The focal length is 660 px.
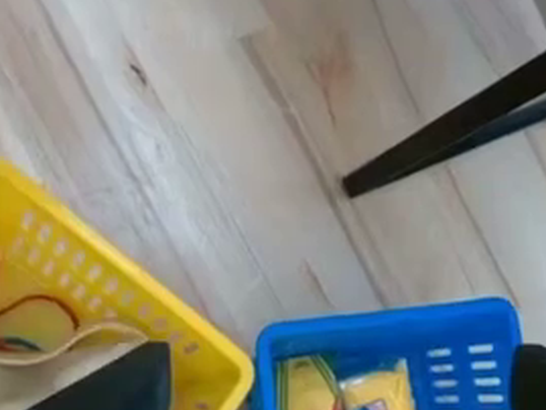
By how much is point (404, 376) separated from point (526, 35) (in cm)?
22.6

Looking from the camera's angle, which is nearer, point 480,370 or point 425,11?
point 480,370

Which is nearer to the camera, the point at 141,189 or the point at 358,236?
the point at 141,189

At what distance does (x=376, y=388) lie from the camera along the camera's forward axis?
270mm

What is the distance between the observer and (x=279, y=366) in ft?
0.86

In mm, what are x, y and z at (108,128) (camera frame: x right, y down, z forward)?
(-69, -32, 283)

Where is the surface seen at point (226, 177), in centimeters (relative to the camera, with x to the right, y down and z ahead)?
(-2.1, -1.2, 29.7)

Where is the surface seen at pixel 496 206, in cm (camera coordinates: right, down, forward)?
(11.9, 0.1, 35.1)

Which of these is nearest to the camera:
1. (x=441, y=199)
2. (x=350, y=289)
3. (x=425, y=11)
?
(x=350, y=289)

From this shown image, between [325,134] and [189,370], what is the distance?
0.14 metres

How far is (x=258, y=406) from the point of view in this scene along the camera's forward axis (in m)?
0.23

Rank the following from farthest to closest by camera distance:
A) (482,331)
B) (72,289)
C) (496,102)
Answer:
(482,331)
(72,289)
(496,102)

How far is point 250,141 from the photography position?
306 millimetres

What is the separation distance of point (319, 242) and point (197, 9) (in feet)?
0.40

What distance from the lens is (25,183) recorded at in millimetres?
210

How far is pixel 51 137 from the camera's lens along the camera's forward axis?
273 millimetres

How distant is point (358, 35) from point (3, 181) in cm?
20.3

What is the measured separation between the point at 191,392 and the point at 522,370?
15.2 centimetres

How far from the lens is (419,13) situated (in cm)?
36.4

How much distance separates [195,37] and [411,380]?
7.40 inches

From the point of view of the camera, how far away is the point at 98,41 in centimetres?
29.2

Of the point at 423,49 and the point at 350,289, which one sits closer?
the point at 350,289

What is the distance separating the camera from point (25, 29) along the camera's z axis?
28.1cm
